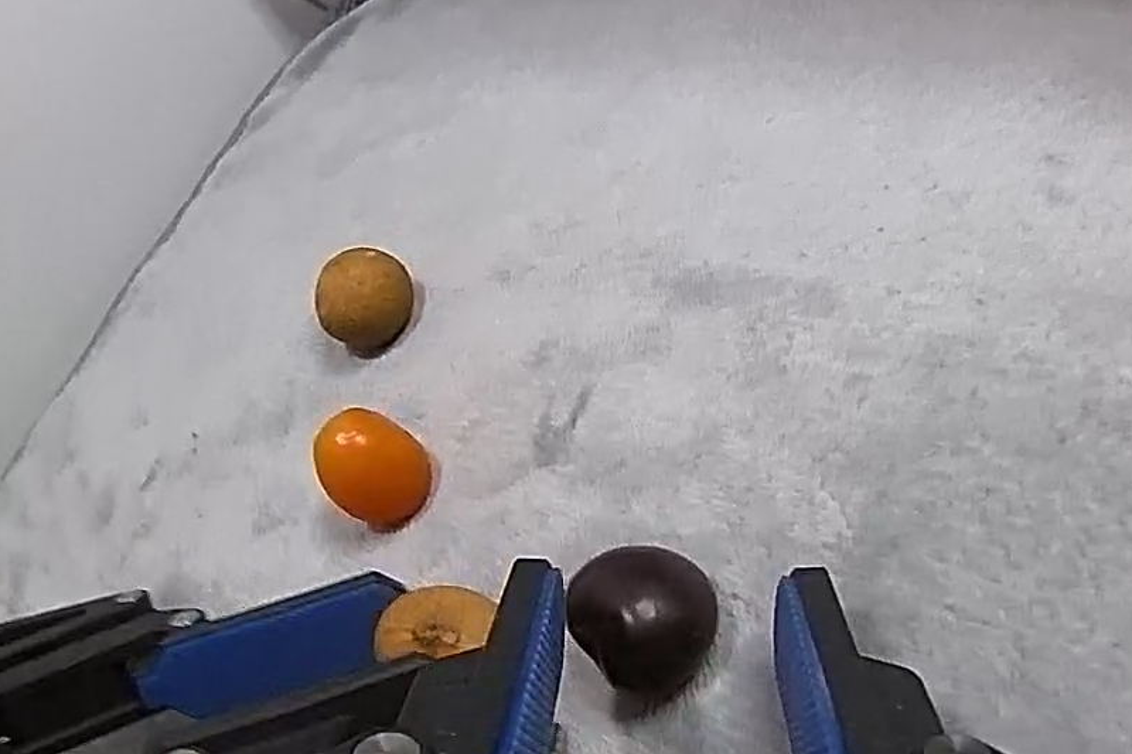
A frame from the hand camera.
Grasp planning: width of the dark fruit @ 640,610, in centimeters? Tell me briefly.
The breadth of the dark fruit @ 640,610 is about 2.2 centimeters.
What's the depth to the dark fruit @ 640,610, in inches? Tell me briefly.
From the lens, the dark fruit @ 640,610 is about 5.2 inches away.
